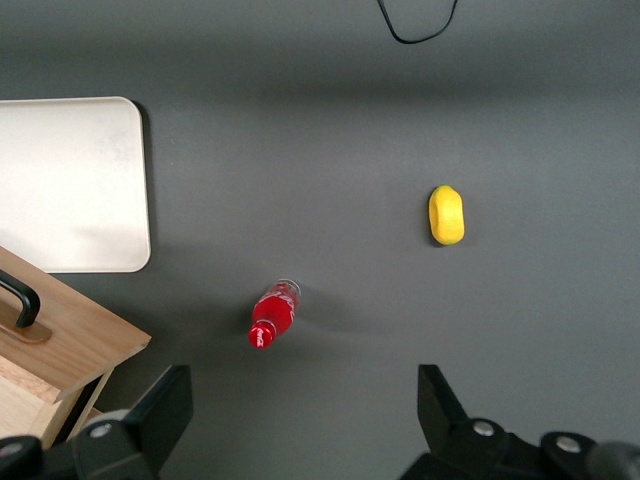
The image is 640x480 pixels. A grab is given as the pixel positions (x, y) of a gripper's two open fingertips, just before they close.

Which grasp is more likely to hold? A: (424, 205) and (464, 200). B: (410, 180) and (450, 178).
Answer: A

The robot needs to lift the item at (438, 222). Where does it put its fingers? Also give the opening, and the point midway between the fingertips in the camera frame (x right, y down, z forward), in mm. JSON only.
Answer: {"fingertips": [[423, 221], [463, 203]], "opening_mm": 64, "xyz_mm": [177, -42, 571]}

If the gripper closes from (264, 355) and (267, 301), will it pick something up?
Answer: Yes

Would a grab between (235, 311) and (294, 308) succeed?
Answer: No

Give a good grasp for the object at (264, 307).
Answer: [[237, 320], [296, 331]]

